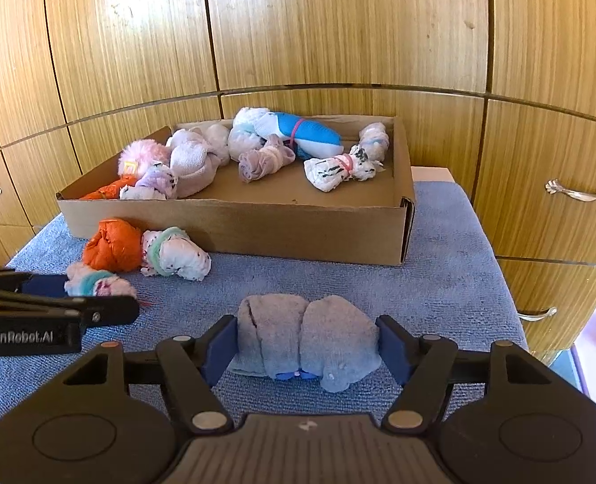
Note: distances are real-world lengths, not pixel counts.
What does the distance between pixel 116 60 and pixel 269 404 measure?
0.45 meters

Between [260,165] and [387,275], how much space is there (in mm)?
157

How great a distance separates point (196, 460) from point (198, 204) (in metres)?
0.17

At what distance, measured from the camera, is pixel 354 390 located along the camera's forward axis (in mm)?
129

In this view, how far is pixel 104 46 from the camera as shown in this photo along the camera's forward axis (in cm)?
33.9

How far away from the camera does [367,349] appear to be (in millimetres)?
114

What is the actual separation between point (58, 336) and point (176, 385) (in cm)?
10.4

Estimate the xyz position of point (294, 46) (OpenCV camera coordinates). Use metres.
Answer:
(-0.005, -0.214, 0.319)

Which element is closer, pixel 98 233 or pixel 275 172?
pixel 98 233

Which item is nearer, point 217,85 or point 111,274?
point 111,274

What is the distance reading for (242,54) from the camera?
33.5cm

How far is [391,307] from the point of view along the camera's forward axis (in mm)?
169

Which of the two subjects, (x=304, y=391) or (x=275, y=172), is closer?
(x=304, y=391)

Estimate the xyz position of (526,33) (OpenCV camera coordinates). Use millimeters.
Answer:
(239, -225, 236)

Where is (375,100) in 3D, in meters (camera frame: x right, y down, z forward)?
(0.084, -0.156, 0.335)

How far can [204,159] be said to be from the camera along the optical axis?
0.27 m

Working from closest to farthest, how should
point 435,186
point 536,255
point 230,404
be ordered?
1. point 230,404
2. point 435,186
3. point 536,255

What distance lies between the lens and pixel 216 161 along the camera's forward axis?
0.29 m

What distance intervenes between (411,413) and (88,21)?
1.780ft

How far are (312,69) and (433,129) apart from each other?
0.15m

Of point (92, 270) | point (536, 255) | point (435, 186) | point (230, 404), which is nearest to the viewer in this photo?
point (230, 404)

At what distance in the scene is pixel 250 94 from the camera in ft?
1.18

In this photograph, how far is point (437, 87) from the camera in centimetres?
30.6
